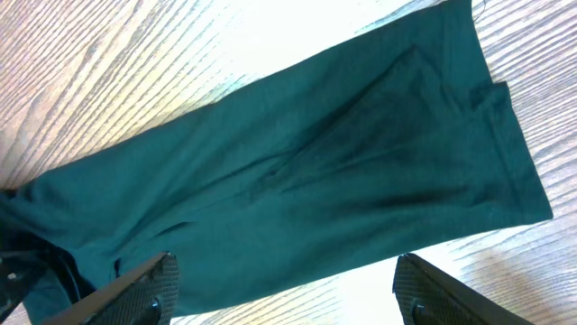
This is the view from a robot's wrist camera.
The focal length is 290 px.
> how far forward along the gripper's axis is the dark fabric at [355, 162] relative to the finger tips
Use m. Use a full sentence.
The approach depth from the fingertips to the dark fabric at [355, 162] is about 0.167 m.
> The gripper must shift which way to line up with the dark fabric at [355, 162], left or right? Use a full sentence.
For alignment with the dark fabric at [355, 162], the direction of travel is right.
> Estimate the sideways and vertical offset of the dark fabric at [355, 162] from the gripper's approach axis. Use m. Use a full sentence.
The alignment correction needed for the dark fabric at [355, 162] in the gripper frame is 0.061 m right and 0.038 m down.
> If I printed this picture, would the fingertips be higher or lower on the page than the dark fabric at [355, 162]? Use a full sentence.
In the picture, the fingertips appear lower than the dark fabric at [355, 162].
